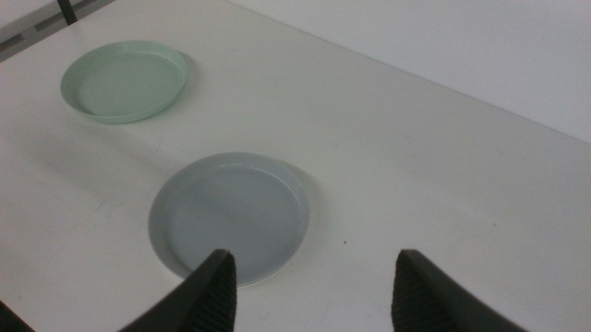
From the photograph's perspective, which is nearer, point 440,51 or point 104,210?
point 104,210

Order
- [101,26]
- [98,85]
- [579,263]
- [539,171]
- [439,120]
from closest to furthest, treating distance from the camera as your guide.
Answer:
[579,263] → [539,171] → [439,120] → [98,85] → [101,26]

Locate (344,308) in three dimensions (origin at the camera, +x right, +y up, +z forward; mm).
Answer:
(52, -151, 441)

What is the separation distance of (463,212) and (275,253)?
0.235 meters

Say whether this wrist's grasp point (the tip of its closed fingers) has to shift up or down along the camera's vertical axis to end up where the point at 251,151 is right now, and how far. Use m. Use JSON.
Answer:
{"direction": "up", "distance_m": 0.051}

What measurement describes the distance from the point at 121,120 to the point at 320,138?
28.8 centimetres

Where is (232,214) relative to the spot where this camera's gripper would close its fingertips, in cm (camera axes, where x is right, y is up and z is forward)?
(-8.4, -2.7, 38.7)

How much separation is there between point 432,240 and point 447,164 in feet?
0.397

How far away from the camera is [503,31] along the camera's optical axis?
56.9 centimetres

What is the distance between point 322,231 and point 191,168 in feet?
0.602

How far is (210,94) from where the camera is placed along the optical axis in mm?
647

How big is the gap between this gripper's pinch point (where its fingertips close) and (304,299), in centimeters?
34.8

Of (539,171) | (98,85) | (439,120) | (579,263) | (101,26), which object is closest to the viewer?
(579,263)

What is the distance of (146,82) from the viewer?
26.25 inches

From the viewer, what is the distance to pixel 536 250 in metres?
0.482

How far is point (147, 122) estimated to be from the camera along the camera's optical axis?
61.5cm

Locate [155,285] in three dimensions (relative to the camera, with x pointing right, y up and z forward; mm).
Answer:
(-153, -131, 457)

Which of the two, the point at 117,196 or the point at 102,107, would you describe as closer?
the point at 117,196

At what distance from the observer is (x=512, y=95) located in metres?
0.617

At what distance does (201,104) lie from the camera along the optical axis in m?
0.635

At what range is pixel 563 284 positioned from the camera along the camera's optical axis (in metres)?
0.456

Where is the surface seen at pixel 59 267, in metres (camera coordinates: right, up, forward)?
(-0.265, -0.115, 0.471)

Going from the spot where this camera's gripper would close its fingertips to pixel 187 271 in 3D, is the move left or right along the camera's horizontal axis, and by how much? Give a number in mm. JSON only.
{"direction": "left", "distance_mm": 124}

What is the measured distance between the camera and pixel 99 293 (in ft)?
1.482

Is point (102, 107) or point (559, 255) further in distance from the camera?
point (102, 107)

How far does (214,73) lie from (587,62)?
523mm

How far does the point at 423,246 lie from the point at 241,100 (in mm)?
336
